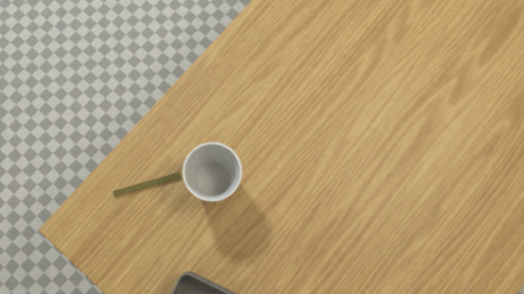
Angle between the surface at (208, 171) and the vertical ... 90 deg
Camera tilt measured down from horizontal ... 79 deg
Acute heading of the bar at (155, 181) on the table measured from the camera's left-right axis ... 17 deg
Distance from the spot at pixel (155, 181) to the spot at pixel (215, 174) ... 0.100 meters
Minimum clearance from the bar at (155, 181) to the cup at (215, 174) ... 0.022 meters
